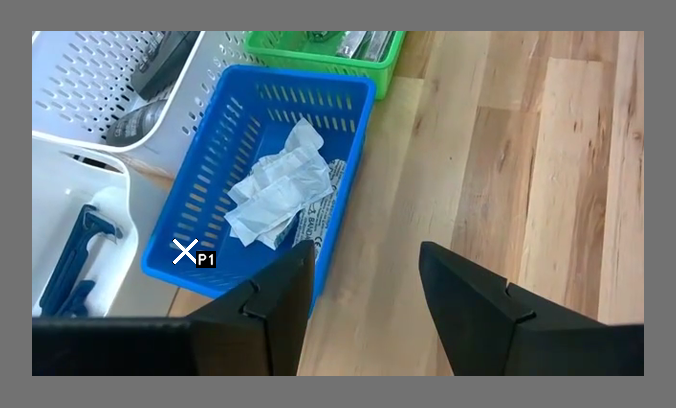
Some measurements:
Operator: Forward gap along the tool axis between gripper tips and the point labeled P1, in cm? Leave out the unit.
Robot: 9.2
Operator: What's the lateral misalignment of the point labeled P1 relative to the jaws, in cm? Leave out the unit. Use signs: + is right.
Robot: -11.7
